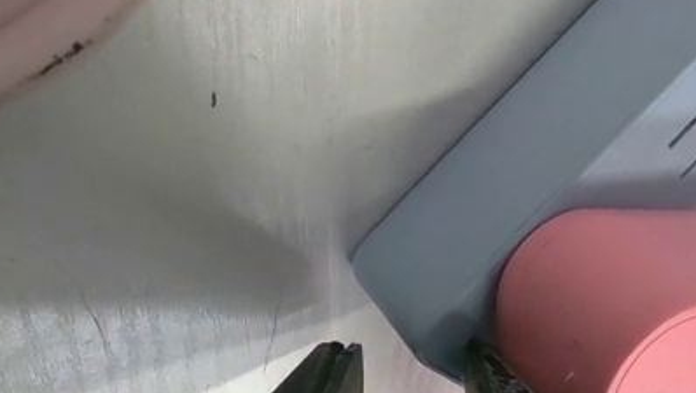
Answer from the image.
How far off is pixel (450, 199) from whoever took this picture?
14.4 cm.
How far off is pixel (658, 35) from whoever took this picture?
13.5 cm.
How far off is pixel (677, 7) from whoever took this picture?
13.5 cm.
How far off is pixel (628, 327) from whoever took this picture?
11.6 cm.
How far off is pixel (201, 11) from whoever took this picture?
10.6 cm.
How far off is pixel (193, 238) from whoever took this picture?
12.8 cm.
